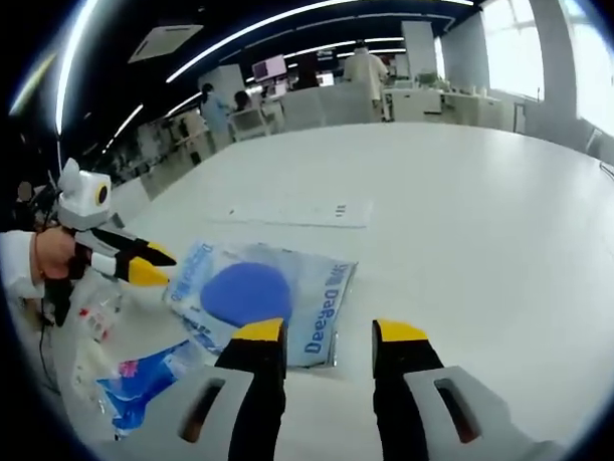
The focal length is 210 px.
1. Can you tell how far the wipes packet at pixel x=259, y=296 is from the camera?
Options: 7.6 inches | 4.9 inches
7.6 inches
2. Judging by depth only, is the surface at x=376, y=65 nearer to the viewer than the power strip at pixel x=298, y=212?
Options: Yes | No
No
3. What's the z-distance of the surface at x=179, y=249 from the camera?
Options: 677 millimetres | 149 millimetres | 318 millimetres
318 millimetres
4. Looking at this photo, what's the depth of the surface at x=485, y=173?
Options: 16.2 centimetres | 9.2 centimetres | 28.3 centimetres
28.3 centimetres
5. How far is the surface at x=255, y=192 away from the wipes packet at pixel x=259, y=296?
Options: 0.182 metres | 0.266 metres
0.266 metres
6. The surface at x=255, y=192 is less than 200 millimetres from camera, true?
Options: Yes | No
No
